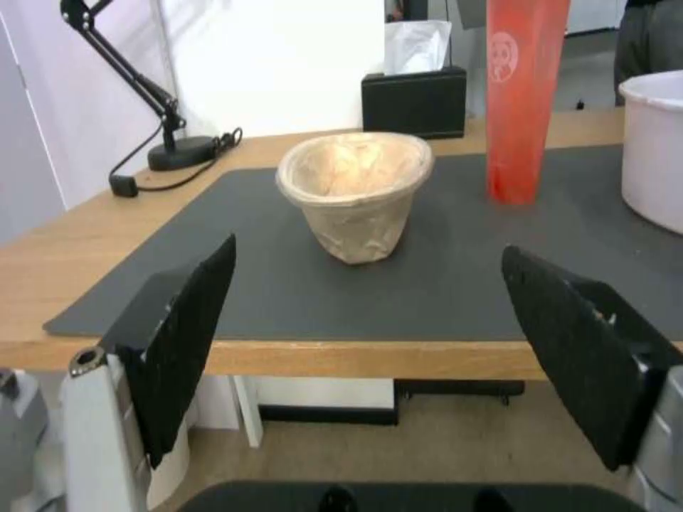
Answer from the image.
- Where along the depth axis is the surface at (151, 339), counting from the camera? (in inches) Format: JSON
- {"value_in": 3.1}
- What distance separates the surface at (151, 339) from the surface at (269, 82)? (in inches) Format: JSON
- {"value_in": 33.0}
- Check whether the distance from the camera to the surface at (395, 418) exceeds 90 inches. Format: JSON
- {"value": false}
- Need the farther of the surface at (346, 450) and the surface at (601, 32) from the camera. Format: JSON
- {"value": "surface at (601, 32)"}
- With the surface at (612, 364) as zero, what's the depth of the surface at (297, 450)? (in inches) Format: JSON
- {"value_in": 40.2}
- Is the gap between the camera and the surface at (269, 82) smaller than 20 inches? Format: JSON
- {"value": false}
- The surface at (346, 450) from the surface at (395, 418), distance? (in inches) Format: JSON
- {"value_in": 7.1}
